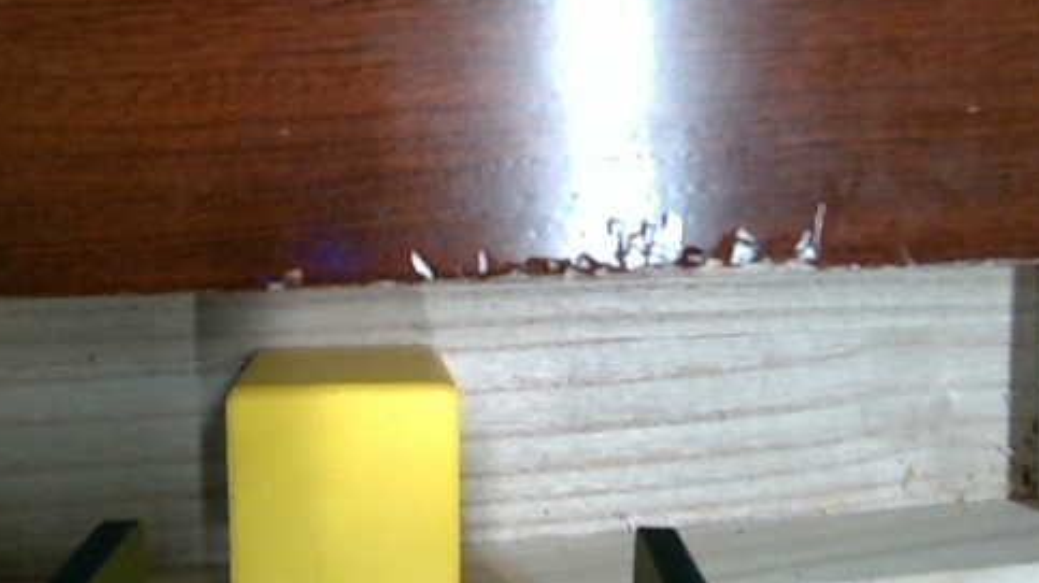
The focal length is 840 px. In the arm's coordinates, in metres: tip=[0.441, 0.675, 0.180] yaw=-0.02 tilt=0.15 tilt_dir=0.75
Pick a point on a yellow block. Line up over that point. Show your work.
Yellow block: pixel (345, 465)
Spot straight below the gripper: (395, 530)
Gap right in the image ≈ -0.010 m
Gap up in the image ≈ 0.014 m
Image right, in the arm's axes = (cos(yaw), sin(yaw)) = (cos(-0.02), sin(-0.02)) = (1.000, -0.020)
Image up, in the arm's axes = (-sin(yaw), cos(yaw)) = (0.020, 1.000)
Move = gap right × image right + gap up × image up = -0.010 × (1.000, -0.020) + 0.014 × (0.020, 1.000) = (-0.010, 0.014) m
Goal = tip + move = (0.441, 0.675) + (-0.010, 0.014) = (0.431, 0.689) m
Distance to move = √((-0.010)² + 0.014²) = 0.017 m
Lined up before the move (within 0.02 m)? 0.017 < 0.02, so yes
